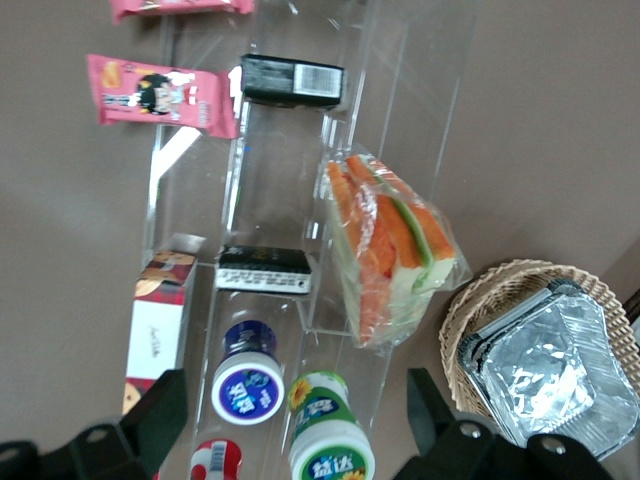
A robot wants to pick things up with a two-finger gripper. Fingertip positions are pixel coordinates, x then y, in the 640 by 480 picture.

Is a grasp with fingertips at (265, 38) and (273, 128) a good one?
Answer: Yes

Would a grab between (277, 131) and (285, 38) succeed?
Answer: Yes

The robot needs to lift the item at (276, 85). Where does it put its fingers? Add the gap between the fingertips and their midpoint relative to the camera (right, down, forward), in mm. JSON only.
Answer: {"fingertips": [[288, 121], [293, 51]], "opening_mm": 52, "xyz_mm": [-26, -119, 298]}

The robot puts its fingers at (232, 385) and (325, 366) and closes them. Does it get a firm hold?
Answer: No

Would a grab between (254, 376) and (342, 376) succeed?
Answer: No

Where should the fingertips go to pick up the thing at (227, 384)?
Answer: [[203, 371], [294, 373]]

